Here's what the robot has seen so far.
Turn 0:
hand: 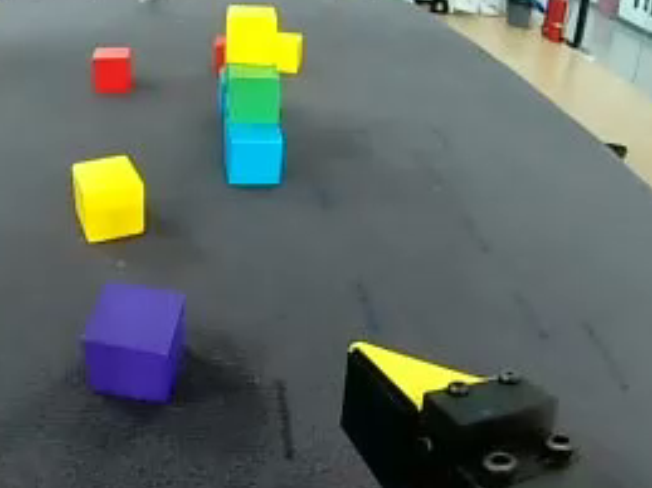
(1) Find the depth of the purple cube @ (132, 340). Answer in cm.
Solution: 16.4cm
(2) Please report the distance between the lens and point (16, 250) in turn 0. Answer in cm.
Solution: 22.8cm
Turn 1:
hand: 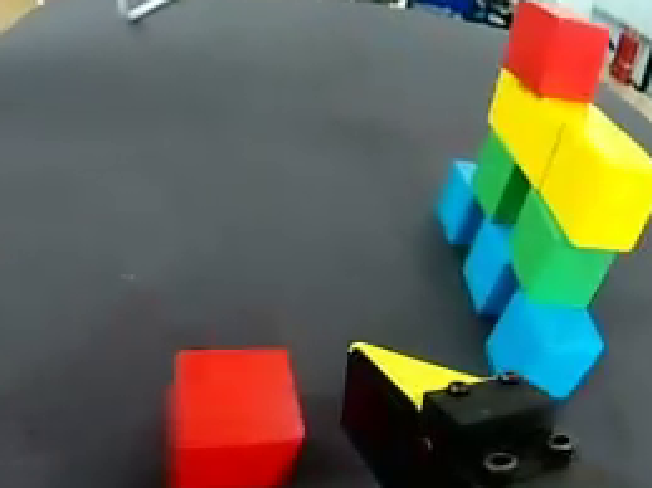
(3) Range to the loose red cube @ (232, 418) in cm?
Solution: 12.4cm
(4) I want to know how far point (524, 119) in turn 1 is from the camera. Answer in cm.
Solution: 19.5cm
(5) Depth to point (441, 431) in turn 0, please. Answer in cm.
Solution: 7.6cm
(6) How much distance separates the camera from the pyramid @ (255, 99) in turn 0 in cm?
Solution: 29.5cm
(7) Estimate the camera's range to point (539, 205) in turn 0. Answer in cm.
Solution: 34.1cm
